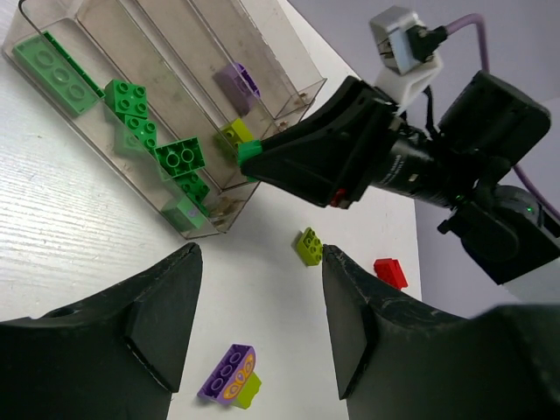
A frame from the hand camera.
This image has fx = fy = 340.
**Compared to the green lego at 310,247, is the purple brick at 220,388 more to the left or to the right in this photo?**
left

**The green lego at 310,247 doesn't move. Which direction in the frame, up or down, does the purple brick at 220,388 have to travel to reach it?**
up

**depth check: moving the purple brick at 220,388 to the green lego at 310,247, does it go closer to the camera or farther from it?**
farther

